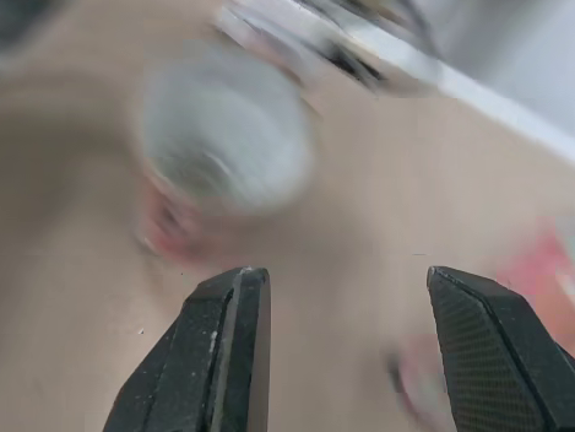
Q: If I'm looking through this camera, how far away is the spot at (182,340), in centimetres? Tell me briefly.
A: Measured from the camera, the spot at (182,340) is 6.9 cm away.
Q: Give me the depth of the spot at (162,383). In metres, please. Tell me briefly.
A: From where the picture was taken, the spot at (162,383) is about 0.063 m away.
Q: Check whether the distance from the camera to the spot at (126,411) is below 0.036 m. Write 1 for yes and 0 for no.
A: 0
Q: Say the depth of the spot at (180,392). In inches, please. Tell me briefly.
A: Looking through the camera, the spot at (180,392) is about 2.4 in away.
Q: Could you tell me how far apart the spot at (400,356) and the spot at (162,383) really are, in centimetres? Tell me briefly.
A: The distance from the spot at (400,356) to the spot at (162,383) is 28.3 cm.
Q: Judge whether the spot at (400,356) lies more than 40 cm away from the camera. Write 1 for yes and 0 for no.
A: 0
